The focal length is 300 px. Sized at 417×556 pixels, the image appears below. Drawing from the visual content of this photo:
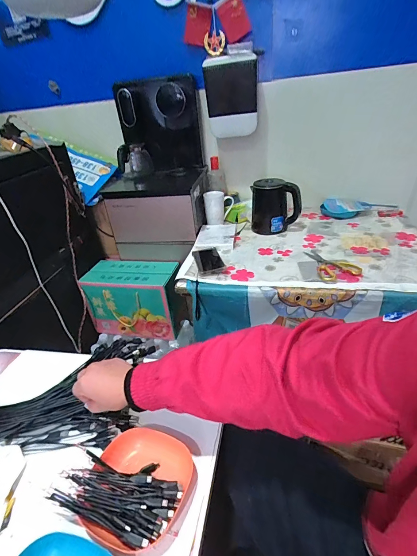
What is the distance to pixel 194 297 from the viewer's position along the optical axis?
0.829 meters

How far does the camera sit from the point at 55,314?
965 millimetres

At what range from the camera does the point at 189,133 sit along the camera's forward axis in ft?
3.591

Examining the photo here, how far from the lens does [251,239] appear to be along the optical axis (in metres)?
1.032

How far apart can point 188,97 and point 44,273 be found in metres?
0.739

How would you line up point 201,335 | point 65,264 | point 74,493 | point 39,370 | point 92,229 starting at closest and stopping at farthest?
point 74,493 → point 39,370 → point 201,335 → point 65,264 → point 92,229

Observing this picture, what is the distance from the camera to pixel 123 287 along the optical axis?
1.002 m

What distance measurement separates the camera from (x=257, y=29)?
88.3 centimetres

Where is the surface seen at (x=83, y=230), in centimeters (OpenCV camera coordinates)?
(-43.6, -16.6, 106.1)

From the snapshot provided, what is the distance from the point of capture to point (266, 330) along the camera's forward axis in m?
0.388

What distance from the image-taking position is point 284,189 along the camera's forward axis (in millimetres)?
988

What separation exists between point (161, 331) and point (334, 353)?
85.1 centimetres

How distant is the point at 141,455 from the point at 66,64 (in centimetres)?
135.5

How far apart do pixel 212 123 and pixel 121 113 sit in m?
0.322

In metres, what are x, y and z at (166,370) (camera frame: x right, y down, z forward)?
(-0.057, 0.127, 0.416)

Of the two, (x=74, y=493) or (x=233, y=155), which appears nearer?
(x=74, y=493)

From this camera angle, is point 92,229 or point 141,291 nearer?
point 141,291

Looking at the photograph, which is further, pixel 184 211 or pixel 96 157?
pixel 96 157

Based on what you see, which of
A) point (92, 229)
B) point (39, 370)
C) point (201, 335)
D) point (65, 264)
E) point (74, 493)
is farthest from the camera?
point (92, 229)

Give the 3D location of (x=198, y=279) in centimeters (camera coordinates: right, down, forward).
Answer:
(-2.6, 0.3, 84.2)

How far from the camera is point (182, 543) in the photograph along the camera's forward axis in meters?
0.370

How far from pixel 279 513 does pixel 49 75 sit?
5.022 feet

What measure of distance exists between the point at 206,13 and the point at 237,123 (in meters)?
0.309
